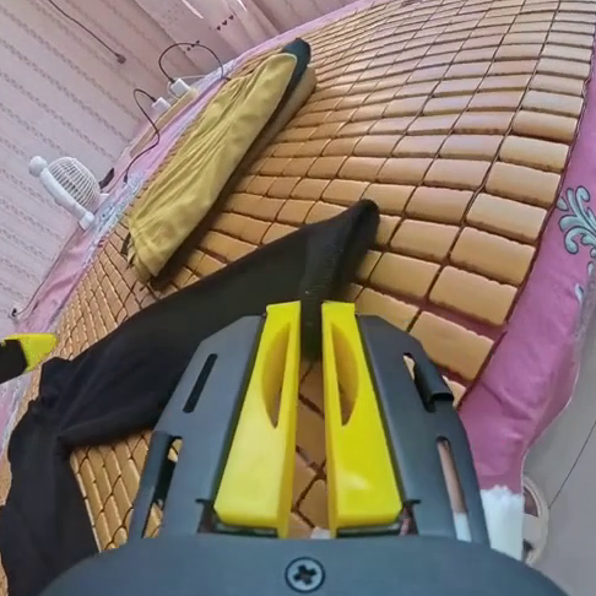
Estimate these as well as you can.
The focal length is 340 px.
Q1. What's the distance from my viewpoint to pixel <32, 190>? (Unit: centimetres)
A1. About 138.7 centimetres from the camera.

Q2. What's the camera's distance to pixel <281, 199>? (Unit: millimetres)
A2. Pixel <281, 199> sits about 305 millimetres away.

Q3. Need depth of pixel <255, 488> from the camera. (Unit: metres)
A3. About 0.062 metres from the camera.

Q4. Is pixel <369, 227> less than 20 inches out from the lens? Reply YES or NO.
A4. YES.

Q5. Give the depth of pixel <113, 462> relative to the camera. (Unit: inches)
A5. Approximately 11.3 inches.

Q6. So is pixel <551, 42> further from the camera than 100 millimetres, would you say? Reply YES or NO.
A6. YES.

